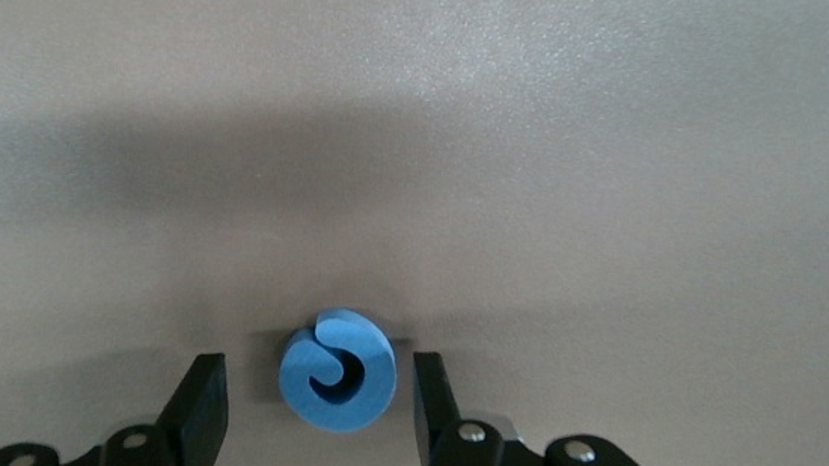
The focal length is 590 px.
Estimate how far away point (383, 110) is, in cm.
15.7
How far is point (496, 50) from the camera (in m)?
0.154
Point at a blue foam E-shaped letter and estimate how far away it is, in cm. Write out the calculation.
Location: (338, 370)
Edge pixels: (301, 328), (377, 417)
Size in pixels = √((377 - 301)² + (417 - 328)²) = 117 px
Actual size ≈ 3.2 cm
Distance = focal length · actual size / size in pixels = 590 · 3.2 / 117 = 16.1 cm
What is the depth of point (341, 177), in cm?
15.9
